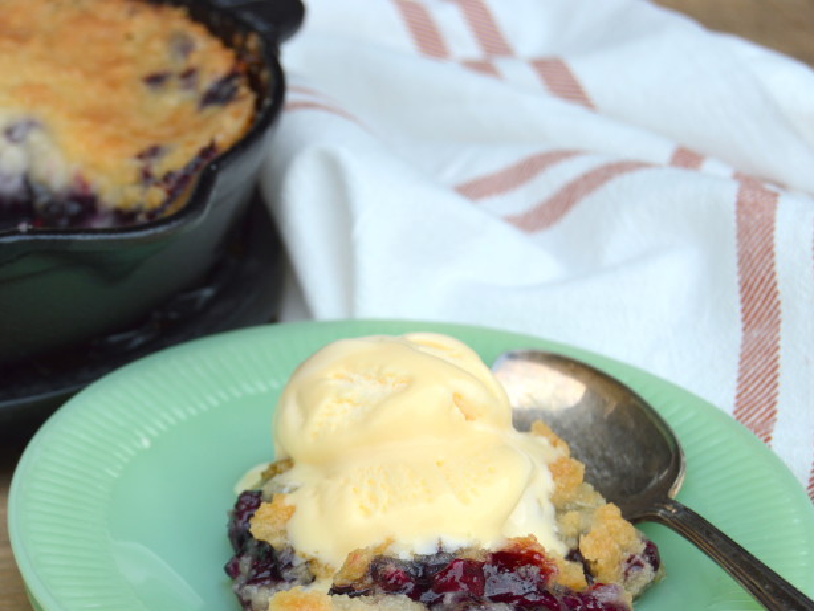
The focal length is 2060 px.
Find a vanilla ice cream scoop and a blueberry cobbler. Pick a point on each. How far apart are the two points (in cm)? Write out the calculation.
Vanilla ice cream scoop: at (408, 452), depth: about 40.8 cm
Blueberry cobbler: at (430, 541), depth: about 39.8 cm
Difference across the image: about 1.7 cm
Depth difference = 40.8 - 39.8 = 1.0 cm
Straight-line distance = sqrt(difference across the image^2 + depth difference^2) = sqrt(1.7^2 + 1.0^2) = 2.0 cm
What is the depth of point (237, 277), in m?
0.527
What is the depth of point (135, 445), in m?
0.455
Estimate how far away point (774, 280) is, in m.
0.496
